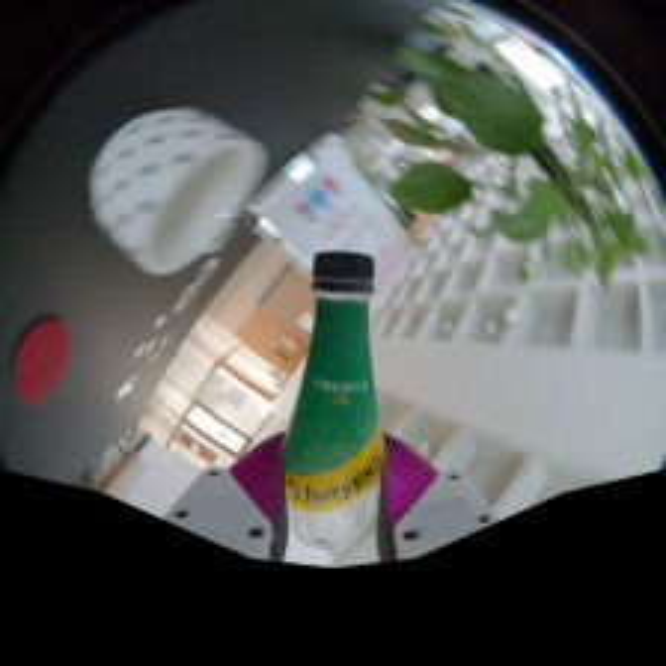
Q: If you measured from the camera, would the point at [453, 203] or the point at [266, 141] be closer?
A: the point at [266, 141]
Q: Need depth of the point at [426, 313] from the camera. Round it.
A: 5.6 m
Q: Between the point at [530, 289] and the point at [453, 203], how far is it? Round it.
A: 3.6 m
Q: The point at [426, 313] is how far from the point at [498, 364]? Round it.
A: 2.9 m
